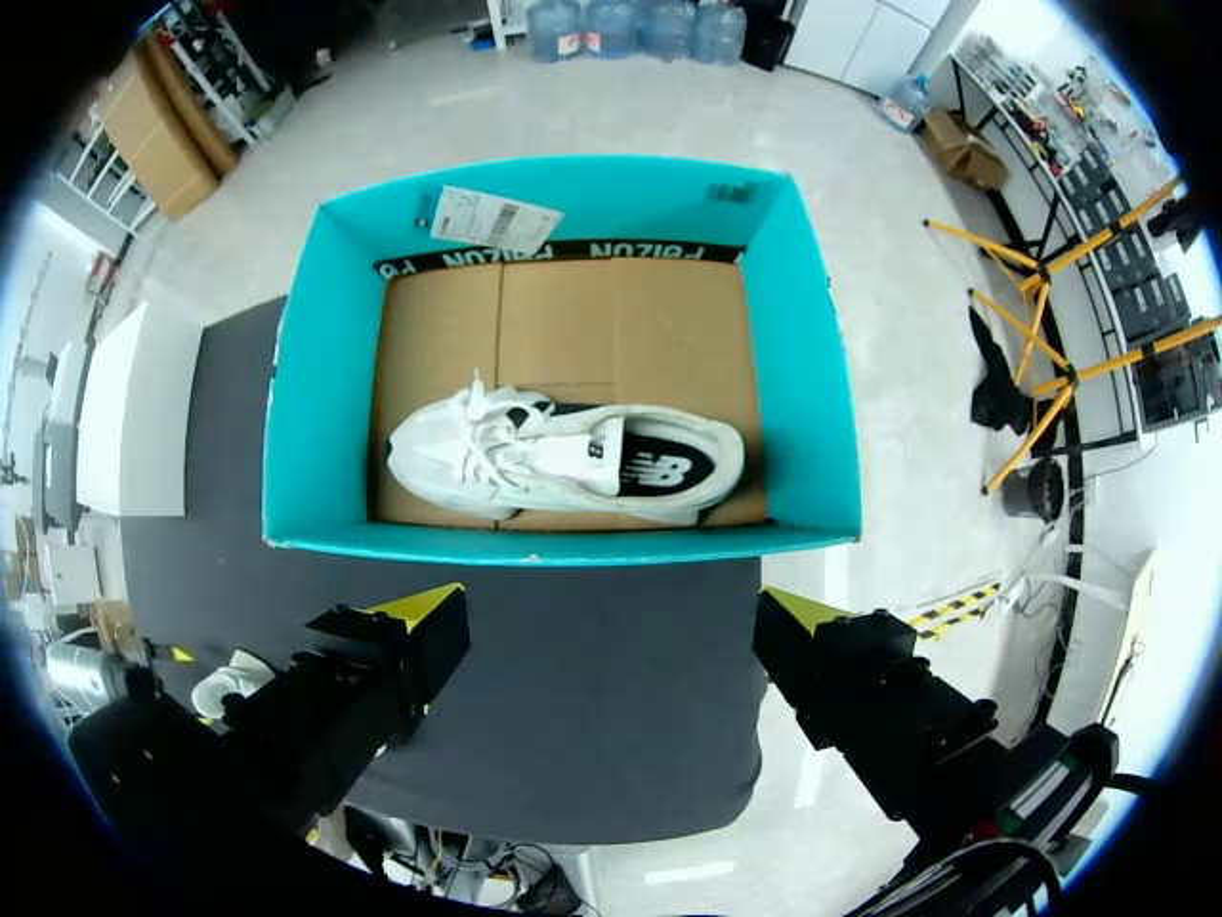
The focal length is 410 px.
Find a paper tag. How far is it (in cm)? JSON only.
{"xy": [478, 218], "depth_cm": 30.5}
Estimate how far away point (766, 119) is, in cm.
136.8
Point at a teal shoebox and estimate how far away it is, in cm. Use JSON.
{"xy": [621, 205], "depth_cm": 30.2}
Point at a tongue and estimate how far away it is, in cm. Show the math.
Position in the image: (587, 457)
Endpoints: (534, 450), (620, 457)
Apparent size = √((620 - 534)² + (457 - 450)²) = 86 px
True size ≈ 5.9 cm
Depth = focal length · true size / apparent size = 410 · 5.9 / 86 = 28.1 cm
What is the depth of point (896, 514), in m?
1.155
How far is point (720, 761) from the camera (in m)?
0.336
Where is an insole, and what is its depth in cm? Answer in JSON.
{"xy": [659, 467], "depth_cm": 32.1}
